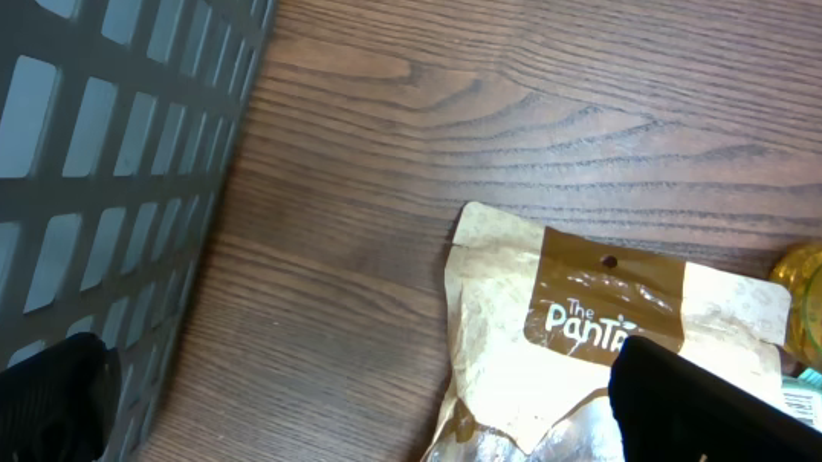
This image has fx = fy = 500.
[request] Turned a quarter turn counterclockwise, would the packet located at (x=552, y=294) sit above the bottle located at (x=802, y=271) in the picture?
[reply] no
[request] If a box is put right beside the packet located at (x=552, y=294) on its left-hand side in the picture, is it horizontally closer to the bottle located at (x=802, y=271) than the packet located at (x=552, y=294) is?
[reply] no
[request] Suppose the image is cut in two down the middle and only the right piece is saved. Is the part of the grey plastic basket located at (x=66, y=26) in the saved piece?
[reply] no
